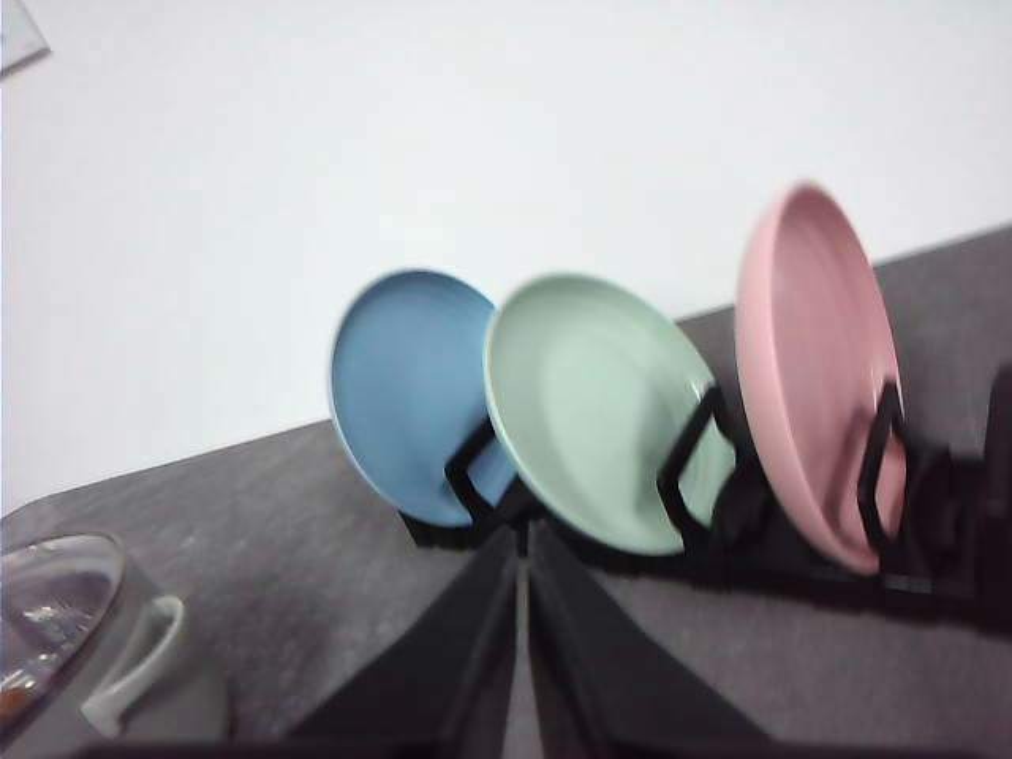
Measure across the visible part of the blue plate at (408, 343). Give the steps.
Real size ≈ 18.6 cm
Opposite edges: (400, 510), (416, 270)
Size in the image = √((416 - 400)² + (510 - 270)²) = 241 px
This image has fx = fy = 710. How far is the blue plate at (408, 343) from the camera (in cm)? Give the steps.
Distance from the camera = focal length · real size / size in the image = 710 · 18.6 / 241 = 54.8 cm
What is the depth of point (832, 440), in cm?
42.1
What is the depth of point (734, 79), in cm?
66.2
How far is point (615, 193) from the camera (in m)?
0.724
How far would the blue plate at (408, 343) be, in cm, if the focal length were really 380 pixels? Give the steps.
Distance from the camera = focal length · real size / size in the image = 380 · 18.6 / 241 = 29.3 cm
